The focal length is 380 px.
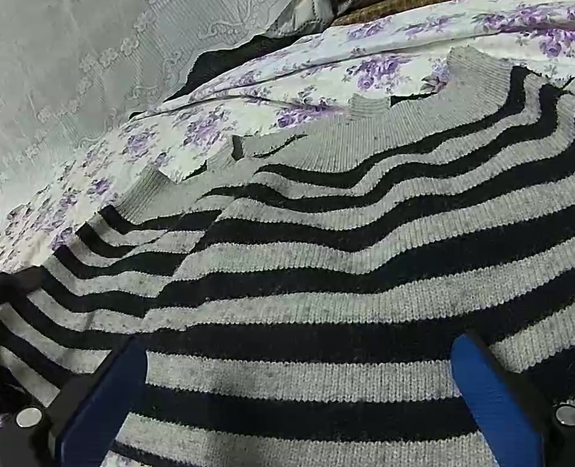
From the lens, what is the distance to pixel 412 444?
0.092 meters

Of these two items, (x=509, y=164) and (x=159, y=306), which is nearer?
(x=509, y=164)

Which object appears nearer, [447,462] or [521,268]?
[447,462]

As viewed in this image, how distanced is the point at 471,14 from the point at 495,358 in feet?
1.005

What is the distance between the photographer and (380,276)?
137mm

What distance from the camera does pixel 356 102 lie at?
0.266 metres

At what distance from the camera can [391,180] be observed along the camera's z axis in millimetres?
176

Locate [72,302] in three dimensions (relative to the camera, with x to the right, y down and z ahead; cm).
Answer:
(-16.0, 5.2, 24.7)

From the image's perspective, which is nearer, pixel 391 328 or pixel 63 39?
pixel 391 328

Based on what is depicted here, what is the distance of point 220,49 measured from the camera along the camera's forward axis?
2.016ft

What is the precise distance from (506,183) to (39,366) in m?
0.289

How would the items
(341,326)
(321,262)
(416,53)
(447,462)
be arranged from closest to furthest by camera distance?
1. (447,462)
2. (341,326)
3. (321,262)
4. (416,53)

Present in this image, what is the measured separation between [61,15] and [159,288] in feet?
2.455

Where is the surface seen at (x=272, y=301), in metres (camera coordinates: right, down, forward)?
(-0.006, 0.027, 0.150)

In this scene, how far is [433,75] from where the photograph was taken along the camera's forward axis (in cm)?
25.1

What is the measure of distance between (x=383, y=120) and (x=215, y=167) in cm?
15.0

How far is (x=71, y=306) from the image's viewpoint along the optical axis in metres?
0.245

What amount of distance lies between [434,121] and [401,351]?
14.1 centimetres

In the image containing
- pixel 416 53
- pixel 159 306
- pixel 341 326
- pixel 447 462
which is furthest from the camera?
pixel 416 53

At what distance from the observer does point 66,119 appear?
2.554ft

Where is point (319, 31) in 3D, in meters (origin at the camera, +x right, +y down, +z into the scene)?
(0.048, -0.318, 0.536)

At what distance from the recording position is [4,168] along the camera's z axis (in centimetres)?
87.8

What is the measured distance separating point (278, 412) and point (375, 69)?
0.277 metres
